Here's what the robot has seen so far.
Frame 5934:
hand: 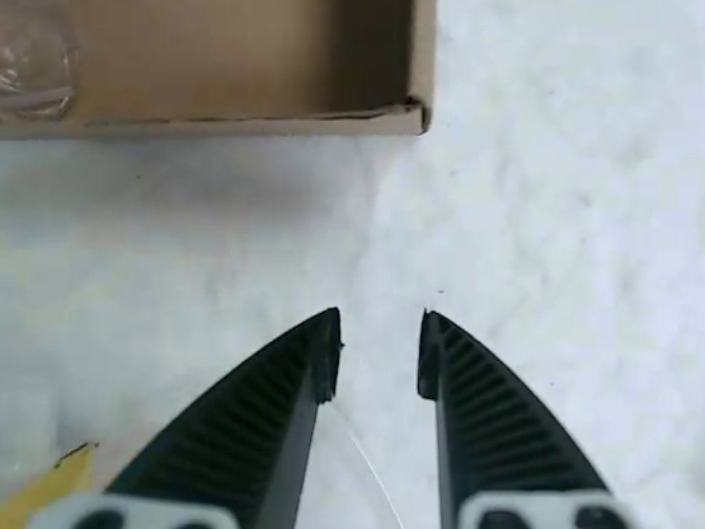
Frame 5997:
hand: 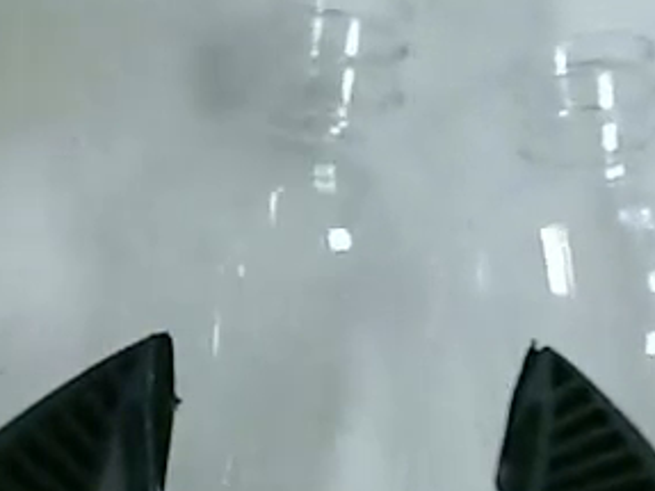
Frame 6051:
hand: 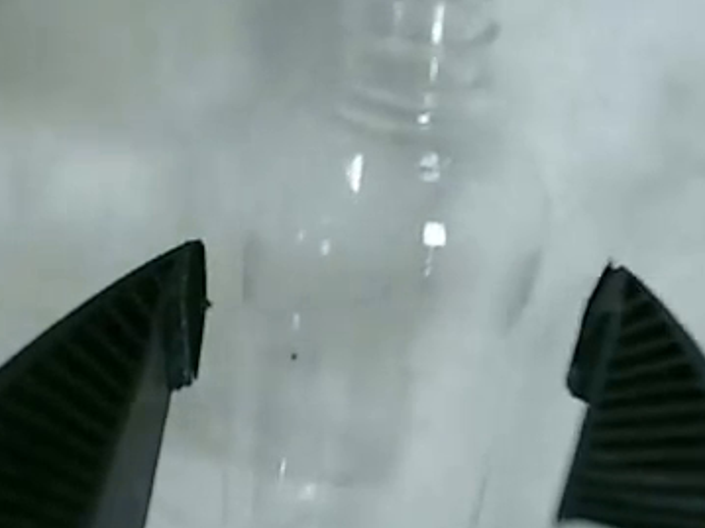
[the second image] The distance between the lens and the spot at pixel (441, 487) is 18.2 centimeters.
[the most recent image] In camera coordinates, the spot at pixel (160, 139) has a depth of 13.4 centimeters.
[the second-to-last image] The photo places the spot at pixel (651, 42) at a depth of 15.2 centimeters.
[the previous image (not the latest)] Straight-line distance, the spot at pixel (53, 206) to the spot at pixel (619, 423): 9.0 centimeters.
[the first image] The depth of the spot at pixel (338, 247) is 17.9 centimeters.
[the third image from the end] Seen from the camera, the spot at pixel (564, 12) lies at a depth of 16.3 centimeters.
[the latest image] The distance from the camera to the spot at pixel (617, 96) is 13.1 centimeters.
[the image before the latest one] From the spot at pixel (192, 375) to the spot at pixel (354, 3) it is 6.7 centimeters.
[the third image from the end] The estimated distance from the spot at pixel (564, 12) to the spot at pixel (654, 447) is 13.2 centimeters.
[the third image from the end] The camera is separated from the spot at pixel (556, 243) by 16.8 centimeters.
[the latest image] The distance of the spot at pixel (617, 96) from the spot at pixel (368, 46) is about 3.7 centimeters.
